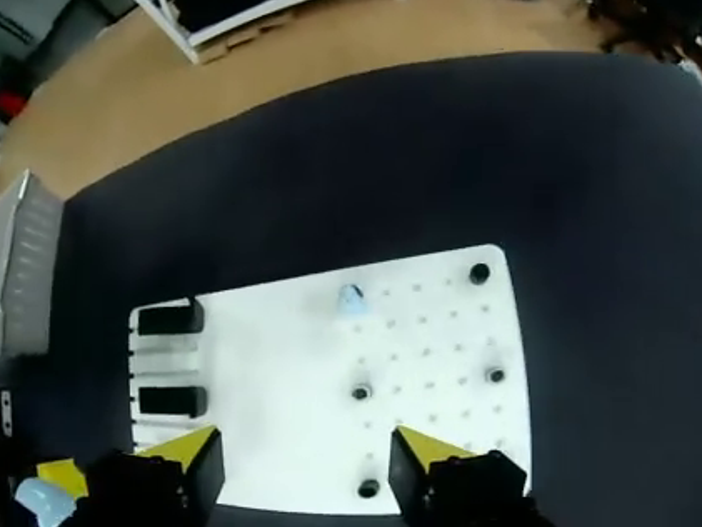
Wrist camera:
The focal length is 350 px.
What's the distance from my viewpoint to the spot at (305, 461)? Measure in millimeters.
195mm
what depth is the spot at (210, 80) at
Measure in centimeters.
149cm
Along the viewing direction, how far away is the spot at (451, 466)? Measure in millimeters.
85mm
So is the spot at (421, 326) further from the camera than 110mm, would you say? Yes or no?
yes
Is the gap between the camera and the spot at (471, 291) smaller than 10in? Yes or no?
yes
